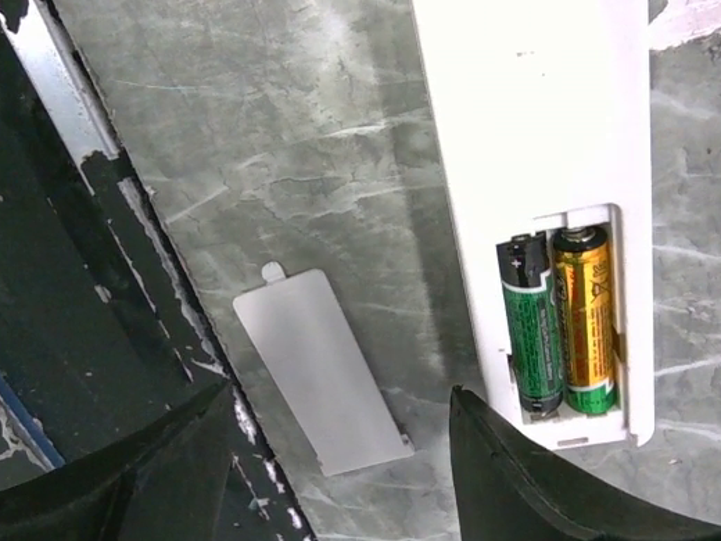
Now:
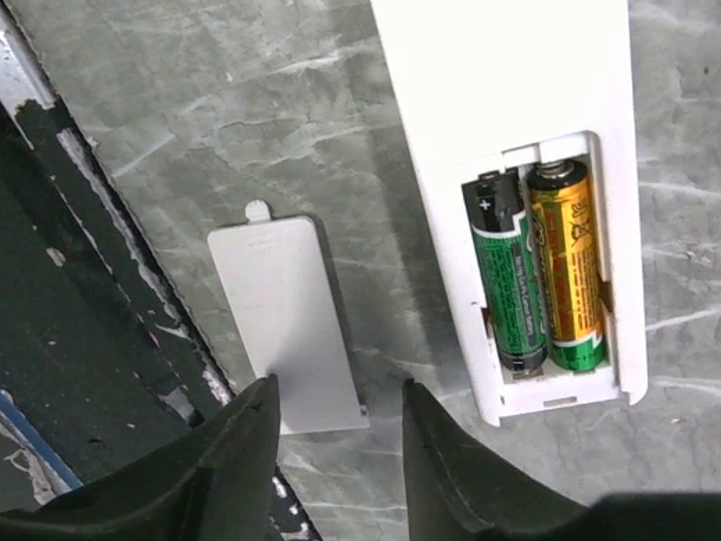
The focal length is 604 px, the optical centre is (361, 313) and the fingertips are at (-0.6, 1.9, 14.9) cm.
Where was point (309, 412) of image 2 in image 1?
[339, 447]
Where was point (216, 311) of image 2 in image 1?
[250, 349]
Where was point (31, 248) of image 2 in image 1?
[80, 285]
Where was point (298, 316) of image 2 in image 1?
[326, 357]
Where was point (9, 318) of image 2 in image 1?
[49, 349]
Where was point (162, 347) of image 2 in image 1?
[196, 381]
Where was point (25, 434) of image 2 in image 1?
[52, 462]
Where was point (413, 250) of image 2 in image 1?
[441, 298]
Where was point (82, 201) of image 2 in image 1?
[134, 244]
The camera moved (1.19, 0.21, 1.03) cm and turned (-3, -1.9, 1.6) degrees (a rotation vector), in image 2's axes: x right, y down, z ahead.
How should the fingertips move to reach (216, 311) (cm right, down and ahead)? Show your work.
Same point in image 1: (250, 349)
Lens distortion: small
With the camera's turn undone = (250, 349) rotated by (3, 1.9, -1.6) degrees = (271, 320)
Parallax in x = 271 − 216 = 55 px
Pixels from centre = 271 − 361 = -90 px
Depth = (focal length × move right − pixels from centre × move ahead) / parallax = (604 × 1.19 − (-90) × 1.03) / 55 = (718.76 − (-92.7)) / 55 = 811.46 / 55 = 14.8 cm
Right of the camera = (x − centre x) × depth / focal length = (216 − 361) × 14.8 / 604 = -3.6 cm
Down from the camera = (y − centre y) × depth / focal length = (311 − 313) × 14.8 / 604 = 0.0 cm
Offset = (right, down, depth) − fingertips = (-3.6, 0.0, 14.8) − (-0.6, 1.9, 14.9) = (-3.0, -1.9, -0.1) cm
Between the fingers? maybe
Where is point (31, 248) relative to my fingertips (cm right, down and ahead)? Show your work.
Same point in image 1: (80, 285)
Lens distortion: small
With the camera's turn undone = (80, 285) rotated by (3, 1.9, -1.6) degrees = (102, 261)
Parallax in x = 102 − 31 = 71 px
Pixels from centre = 102 − 361 = -259 px
Depth = (focal length × move right − pixels from centre × move ahead) / parallax = (604 × 1.19 − (-259) × 1.03) / 71 = (718.76 − (-266.77)) / 71 = 985.53 / 71 = 13.9 cm
Right of the camera = (x − centre x) × depth / focal length = (31 − 361) × 13.9 / 604 = -7.6 cm
Down from the camera = (y − centre y) × depth / focal length = (248 − 313) × 13.9 / 604 = -1.5 cm
Offset = (right, down, depth) − fingertips = (-7.6, -1.5, 13.9) − (-0.6, 1.9, 14.9) = (-7.0, -3.4, -1.0) cm
Between the fingers? no
